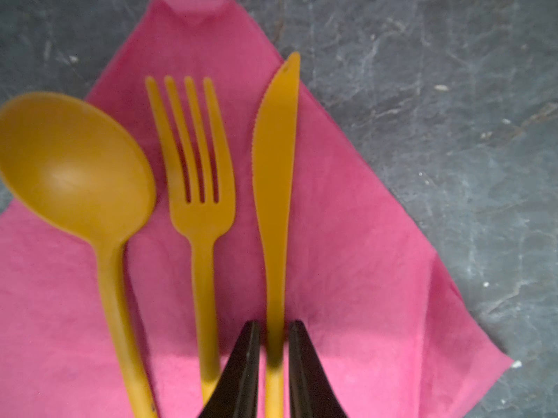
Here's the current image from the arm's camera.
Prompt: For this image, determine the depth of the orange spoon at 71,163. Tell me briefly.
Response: Somewhere near 0.067 m.

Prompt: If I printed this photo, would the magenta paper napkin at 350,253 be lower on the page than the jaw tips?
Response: No.

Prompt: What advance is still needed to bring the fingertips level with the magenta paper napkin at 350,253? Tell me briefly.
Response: Roughly 0.010 m ahead of the tips.

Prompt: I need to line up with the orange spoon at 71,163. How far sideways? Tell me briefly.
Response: Maybe 0.057 m left.

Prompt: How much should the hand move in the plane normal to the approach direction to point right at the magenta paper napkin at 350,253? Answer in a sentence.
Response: Move 0.031 m right and 0.031 m up.

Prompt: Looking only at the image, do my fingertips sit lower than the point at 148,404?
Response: No.

